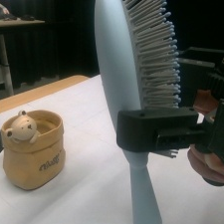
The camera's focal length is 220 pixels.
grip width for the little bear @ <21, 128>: 3.3 cm.
